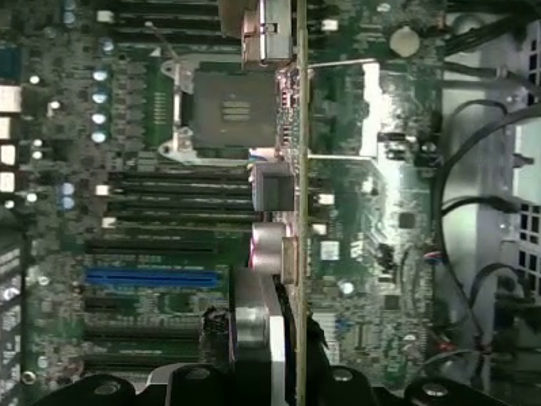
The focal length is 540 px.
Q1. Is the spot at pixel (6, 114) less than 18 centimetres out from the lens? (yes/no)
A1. No.

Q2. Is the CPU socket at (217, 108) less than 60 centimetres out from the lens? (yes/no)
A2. Yes.

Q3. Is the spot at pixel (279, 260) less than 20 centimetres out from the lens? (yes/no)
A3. Yes.

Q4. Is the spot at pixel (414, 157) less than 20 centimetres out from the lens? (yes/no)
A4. No.

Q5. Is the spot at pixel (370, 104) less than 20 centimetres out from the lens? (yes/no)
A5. No.

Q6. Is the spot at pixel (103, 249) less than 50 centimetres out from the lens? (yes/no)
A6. Yes.

